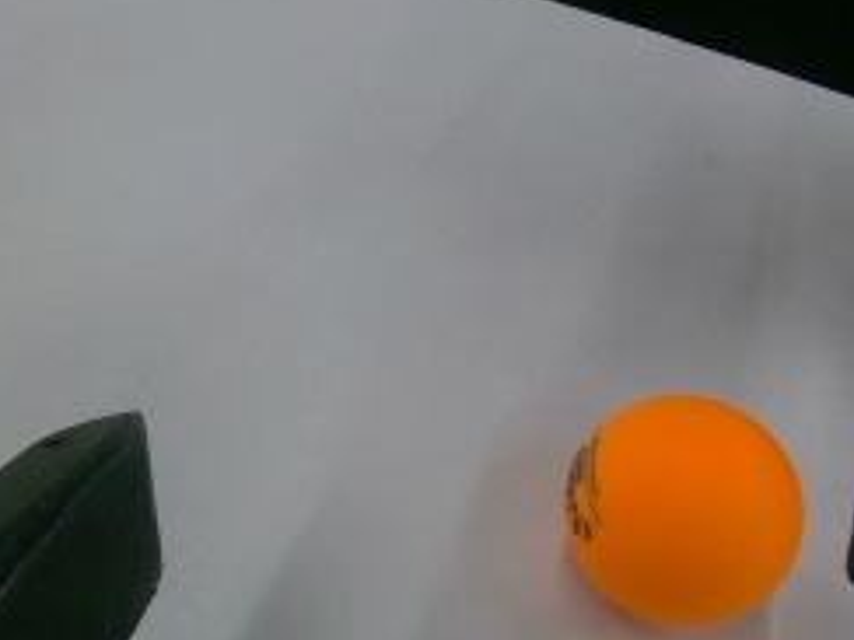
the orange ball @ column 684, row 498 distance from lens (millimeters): 119
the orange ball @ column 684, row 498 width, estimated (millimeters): 37
